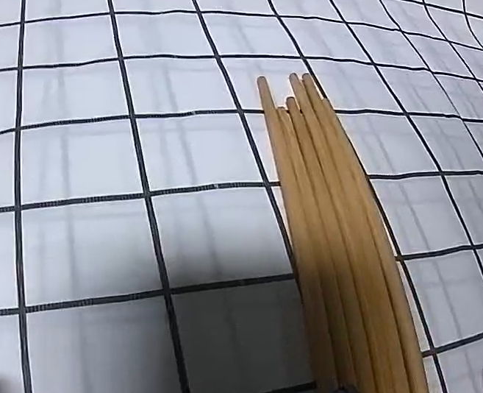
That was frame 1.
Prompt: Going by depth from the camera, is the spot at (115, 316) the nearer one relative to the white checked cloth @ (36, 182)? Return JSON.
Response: {"estimate": true}

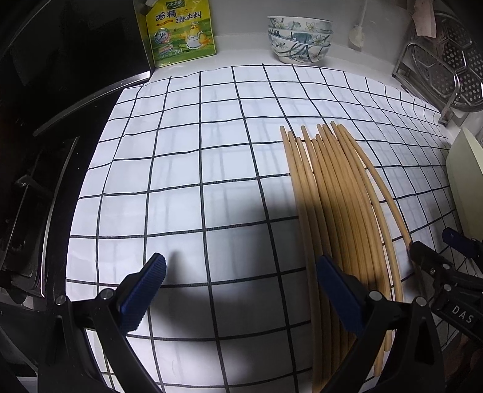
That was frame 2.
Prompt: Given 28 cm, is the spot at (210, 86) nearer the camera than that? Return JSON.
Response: {"estimate": true}

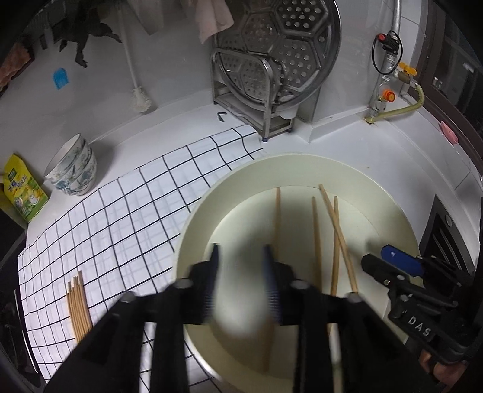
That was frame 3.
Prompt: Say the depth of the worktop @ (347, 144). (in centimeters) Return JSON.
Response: {"estimate_cm": 36.4}

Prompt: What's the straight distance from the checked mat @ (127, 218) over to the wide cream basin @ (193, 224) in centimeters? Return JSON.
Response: {"estimate_cm": 16.4}

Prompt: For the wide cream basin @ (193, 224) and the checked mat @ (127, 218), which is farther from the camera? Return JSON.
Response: {"estimate": "checked mat"}

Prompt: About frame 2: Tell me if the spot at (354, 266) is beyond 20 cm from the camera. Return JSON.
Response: {"estimate": false}

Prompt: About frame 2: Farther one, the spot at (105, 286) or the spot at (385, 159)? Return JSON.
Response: {"estimate": "spot at (385, 159)"}

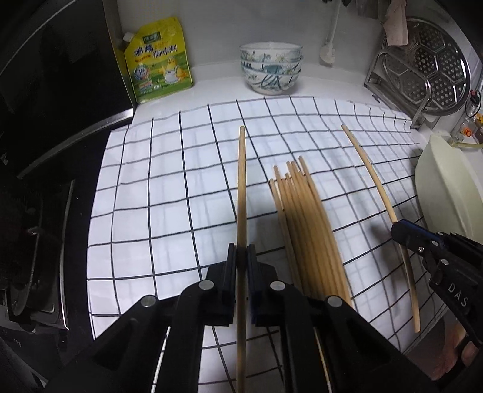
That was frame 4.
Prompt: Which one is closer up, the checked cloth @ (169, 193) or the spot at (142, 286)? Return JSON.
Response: {"estimate": "spot at (142, 286)"}

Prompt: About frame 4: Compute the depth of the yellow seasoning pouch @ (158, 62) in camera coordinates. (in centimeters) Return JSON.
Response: {"estimate_cm": 27.2}

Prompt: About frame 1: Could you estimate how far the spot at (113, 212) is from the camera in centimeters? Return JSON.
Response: {"estimate_cm": 15.3}

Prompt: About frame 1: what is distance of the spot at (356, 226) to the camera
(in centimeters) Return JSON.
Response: {"estimate_cm": 17.0}

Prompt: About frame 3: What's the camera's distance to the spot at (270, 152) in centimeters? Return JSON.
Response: {"estimate_cm": 34.1}

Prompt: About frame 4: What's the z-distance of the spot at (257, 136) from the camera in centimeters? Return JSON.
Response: {"estimate_cm": 25.3}

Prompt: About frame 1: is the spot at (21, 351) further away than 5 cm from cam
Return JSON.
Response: {"estimate": true}

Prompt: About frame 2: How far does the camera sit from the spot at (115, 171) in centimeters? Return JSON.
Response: {"estimate_cm": 15.3}

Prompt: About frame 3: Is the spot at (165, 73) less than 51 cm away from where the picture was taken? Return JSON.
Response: {"estimate": true}

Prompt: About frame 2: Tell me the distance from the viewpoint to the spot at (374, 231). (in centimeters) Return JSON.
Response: {"estimate_cm": 12.7}

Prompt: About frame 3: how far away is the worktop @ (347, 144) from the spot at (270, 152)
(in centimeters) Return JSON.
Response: {"estimate_cm": 19.6}

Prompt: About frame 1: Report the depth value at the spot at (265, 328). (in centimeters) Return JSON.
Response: {"estimate_cm": 14.2}

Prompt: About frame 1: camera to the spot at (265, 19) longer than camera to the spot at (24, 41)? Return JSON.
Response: {"estimate": true}

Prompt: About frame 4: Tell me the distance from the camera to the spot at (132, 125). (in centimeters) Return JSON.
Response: {"estimate_cm": 25.5}

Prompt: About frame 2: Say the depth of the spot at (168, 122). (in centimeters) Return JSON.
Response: {"estimate_cm": 18.8}

